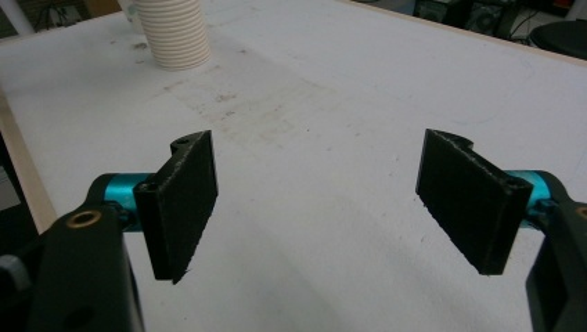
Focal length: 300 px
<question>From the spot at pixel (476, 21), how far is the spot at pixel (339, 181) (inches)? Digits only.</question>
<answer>65.4</answer>
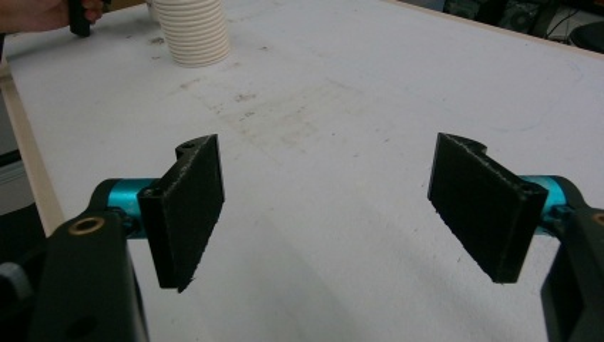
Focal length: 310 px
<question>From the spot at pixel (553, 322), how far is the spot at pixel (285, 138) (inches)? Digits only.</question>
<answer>8.5</answer>
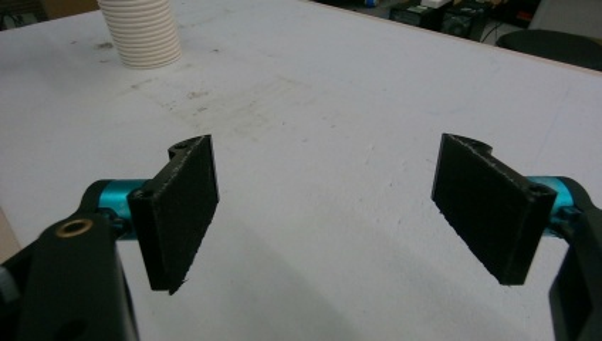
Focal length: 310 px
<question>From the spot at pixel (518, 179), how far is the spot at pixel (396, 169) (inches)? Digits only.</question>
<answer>6.1</answer>
